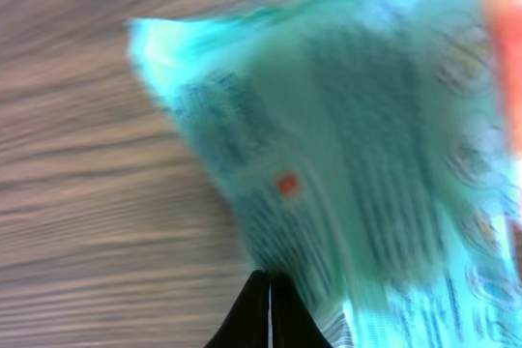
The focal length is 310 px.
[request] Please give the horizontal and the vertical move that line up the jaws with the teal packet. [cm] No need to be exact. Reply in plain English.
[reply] Move 2 centimeters to the right and 5 centimeters up to align with the teal packet.
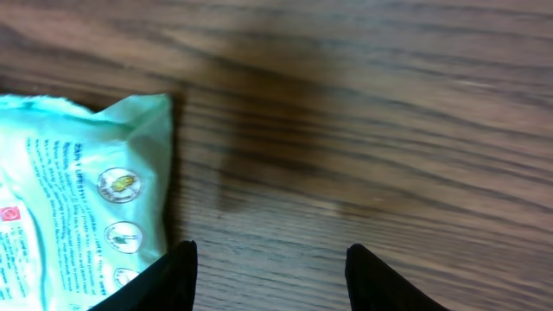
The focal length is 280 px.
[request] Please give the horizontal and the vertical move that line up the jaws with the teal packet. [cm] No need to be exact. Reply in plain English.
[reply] Move 6 centimeters to the left and 3 centimeters up to align with the teal packet.
